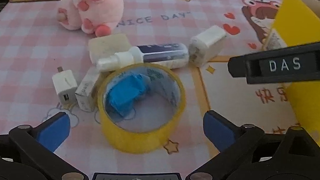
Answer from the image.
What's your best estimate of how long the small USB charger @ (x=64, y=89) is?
4.3 cm
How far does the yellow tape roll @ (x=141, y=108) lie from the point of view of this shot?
24.3 cm
